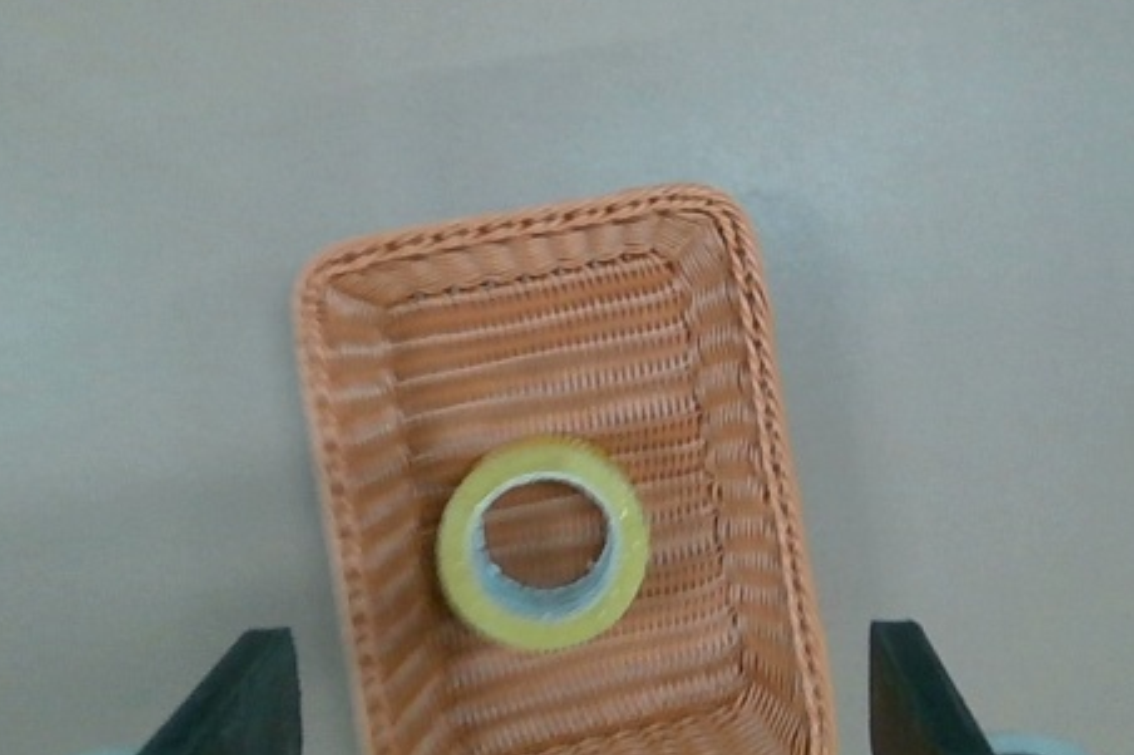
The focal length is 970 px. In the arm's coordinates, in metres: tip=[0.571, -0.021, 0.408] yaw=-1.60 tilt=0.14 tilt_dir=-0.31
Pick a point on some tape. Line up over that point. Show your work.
Tape: at (533, 620)
Going straight down, the gripper lands at: (596, 406)
Offset right in the image ≈ -0.037 m
Offset up in the image ≈ -0.114 m
Image right, in the arm's axes = (cos(yaw), sin(yaw)) = (cos(-1.60), sin(-1.60)) = (-0.029, -1.000)
Image up, in the arm's axes = (-sin(yaw), cos(yaw)) = (1.000, -0.029)
Move = offset right × image right + offset up × image up = -0.037 × (-0.029, -1.000) + (-0.114) × (1.000, -0.029) = (-0.113, 0.040) m
Target = tip + move = (0.571, -0.021) + (-0.113, 0.040) = (0.458, 0.019) m
Length of the move = √((-0.113)² + 0.040²) = 0.120 m
Lined up already (within 0.02 m)? 0.120 ≥ 0.02, so no
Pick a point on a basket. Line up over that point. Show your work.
Basket: at (605, 322)
Going straight down, the gripper lands at: (596, 406)
Offset right in the image ≈ 0.007 m
Offset up in the image ≈ 0.049 m
Image right, in the arm's axes = (cos(yaw), sin(yaw)) = (cos(-1.60), sin(-1.60)) = (-0.029, -1.000)
Image up, in the arm's axes = (-sin(yaw), cos(yaw)) = (1.000, -0.029)
Move = offset right × image right + offset up × image up = 0.007 × (-0.029, -1.000) + 0.049 × (1.000, -0.029) = (0.049, -0.008) m
Target = tip + move = (0.571, -0.021) + (0.049, -0.008) = (0.620, -0.029) m
Length of the move = √(0.049² + (-0.008)²) = 0.050 m
Lined up already (within 0.02 m)? 0.050 ≥ 0.02, so no
